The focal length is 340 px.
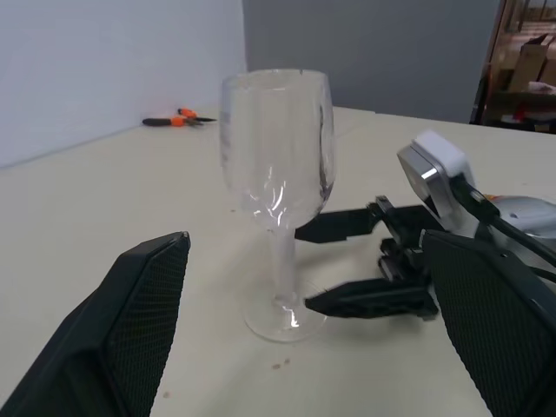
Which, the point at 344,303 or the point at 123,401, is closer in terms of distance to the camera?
the point at 123,401

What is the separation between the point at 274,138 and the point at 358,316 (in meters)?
0.126

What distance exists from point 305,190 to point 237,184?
0.039 meters

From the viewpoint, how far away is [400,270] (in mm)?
247

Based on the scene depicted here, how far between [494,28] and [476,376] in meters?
0.865

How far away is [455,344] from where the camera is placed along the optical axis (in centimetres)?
8.6

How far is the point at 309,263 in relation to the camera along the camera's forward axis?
1.026ft

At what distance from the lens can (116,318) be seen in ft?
0.197

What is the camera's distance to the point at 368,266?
307 millimetres

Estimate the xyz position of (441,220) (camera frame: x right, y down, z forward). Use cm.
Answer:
(10.5, 0.7, 21.9)

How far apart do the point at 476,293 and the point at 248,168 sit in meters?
0.133

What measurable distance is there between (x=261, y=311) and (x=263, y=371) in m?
0.051

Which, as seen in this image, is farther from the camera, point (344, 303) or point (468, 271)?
point (344, 303)

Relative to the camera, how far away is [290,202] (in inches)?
7.66

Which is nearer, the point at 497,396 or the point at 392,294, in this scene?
the point at 497,396

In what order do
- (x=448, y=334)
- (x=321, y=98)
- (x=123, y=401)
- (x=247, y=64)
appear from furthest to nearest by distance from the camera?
(x=247, y=64)
(x=321, y=98)
(x=448, y=334)
(x=123, y=401)

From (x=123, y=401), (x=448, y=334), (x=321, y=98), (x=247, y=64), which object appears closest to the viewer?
(x=123, y=401)

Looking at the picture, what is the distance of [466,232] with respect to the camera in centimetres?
21.9

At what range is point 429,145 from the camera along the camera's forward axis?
0.210 meters

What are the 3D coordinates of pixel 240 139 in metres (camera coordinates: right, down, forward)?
(-0.020, -0.037, 0.182)

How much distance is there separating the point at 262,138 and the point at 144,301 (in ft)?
0.405

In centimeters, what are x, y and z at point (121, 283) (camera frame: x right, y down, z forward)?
(-3.1, 1.5, 6.7)

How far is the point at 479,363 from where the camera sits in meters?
0.076
